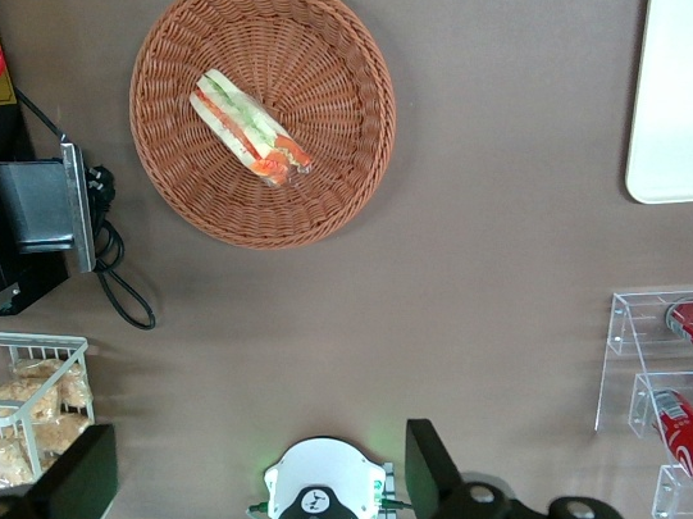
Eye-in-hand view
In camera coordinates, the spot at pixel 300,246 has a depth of 65 centimetres.
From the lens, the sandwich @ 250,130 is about 49 centimetres away.
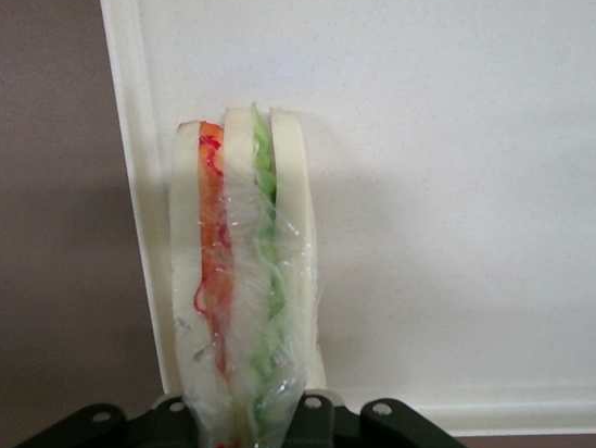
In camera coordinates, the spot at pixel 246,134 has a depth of 15 centimetres.
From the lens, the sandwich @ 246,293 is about 12 centimetres away.
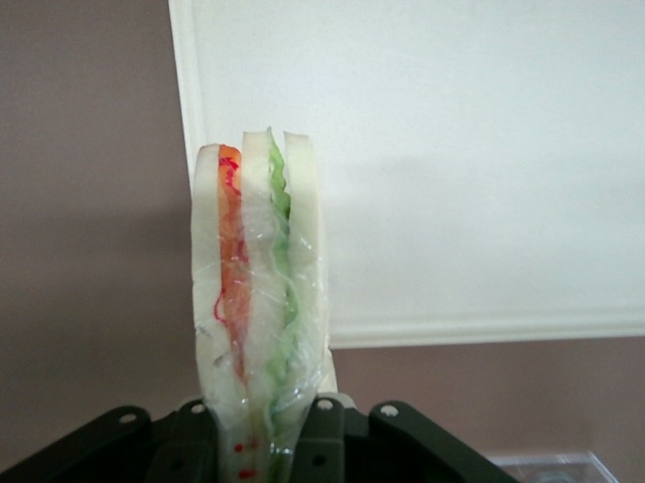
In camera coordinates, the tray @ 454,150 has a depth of 27 centimetres.
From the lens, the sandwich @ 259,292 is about 13 centimetres away.
